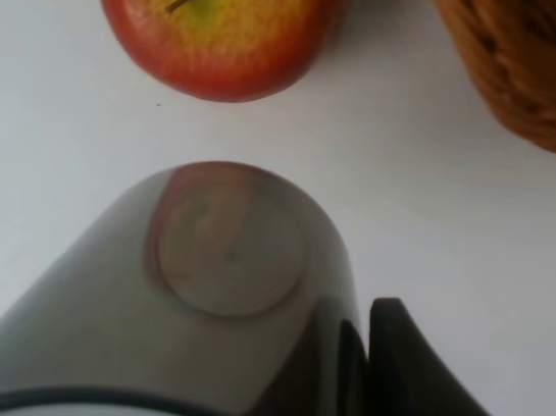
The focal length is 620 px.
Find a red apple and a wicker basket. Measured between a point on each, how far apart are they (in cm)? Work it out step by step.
Red apple: pixel (218, 3), depth ~ 18.7 cm
Wicker basket: pixel (541, 40), depth ~ 24.1 cm
Gap across the image ~ 11.5 cm
Depth gap = 24.1 - 18.7 = 5.4 cm
Distance = sqrt(gap across the image**2 + depth gap**2) = sqrt(11.5**2 + 5.4**2) = 12.7 cm
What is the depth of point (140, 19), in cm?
18.2
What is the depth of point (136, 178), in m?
0.27
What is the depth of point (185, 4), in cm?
18.5
